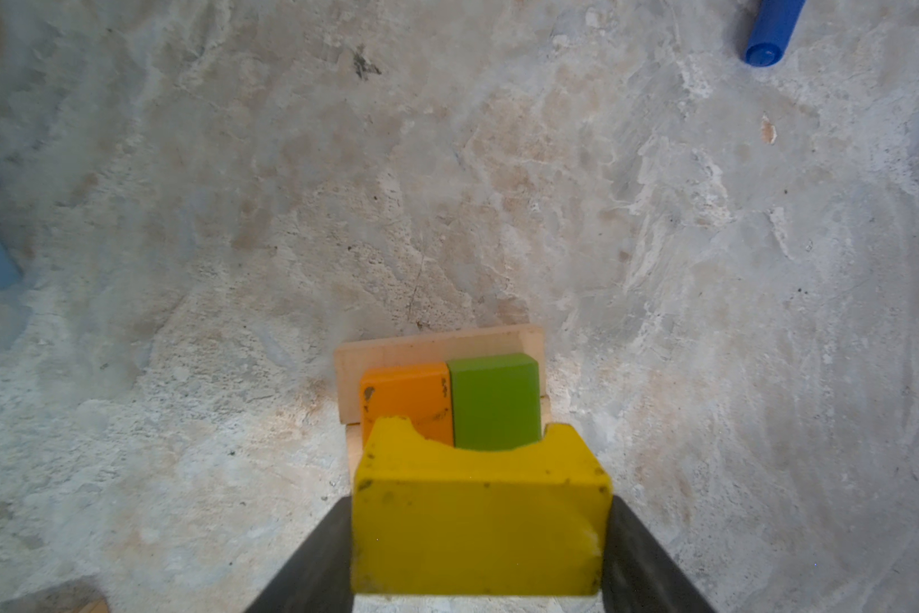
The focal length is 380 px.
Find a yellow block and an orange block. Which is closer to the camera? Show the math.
Yellow block: pixel (467, 522), depth: about 8.2 cm
Orange block: pixel (411, 390), depth: about 11.9 cm
Depths: 8.2 < 11.9
Answer: yellow block
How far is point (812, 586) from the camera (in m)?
0.192
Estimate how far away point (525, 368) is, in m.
0.125
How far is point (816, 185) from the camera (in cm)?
17.6
